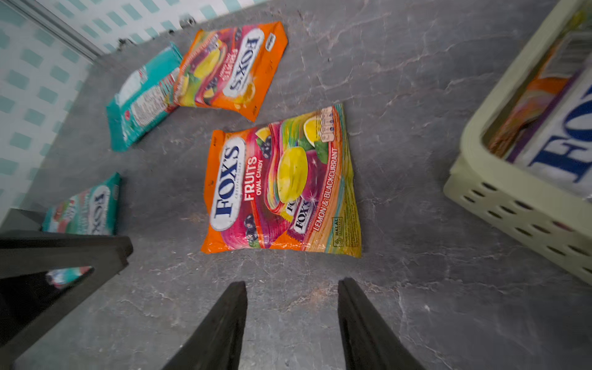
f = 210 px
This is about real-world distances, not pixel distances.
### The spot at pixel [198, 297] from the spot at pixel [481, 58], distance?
Around 344 mm.

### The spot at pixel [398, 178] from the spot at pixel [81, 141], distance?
It's about 602 mm.

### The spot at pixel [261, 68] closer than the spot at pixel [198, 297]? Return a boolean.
False

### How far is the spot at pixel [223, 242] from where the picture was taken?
It's about 203 mm away.

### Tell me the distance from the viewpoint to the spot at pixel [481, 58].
184 mm from the camera.

